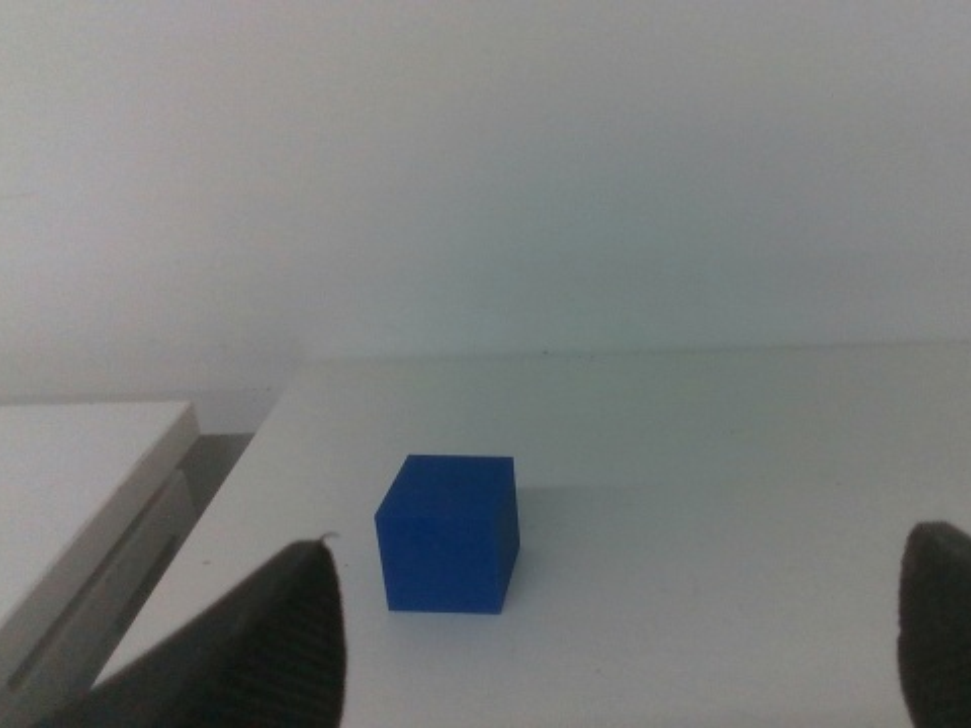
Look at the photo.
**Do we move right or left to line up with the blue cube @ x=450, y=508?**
left

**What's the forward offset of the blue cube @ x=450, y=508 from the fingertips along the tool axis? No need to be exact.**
~24 cm

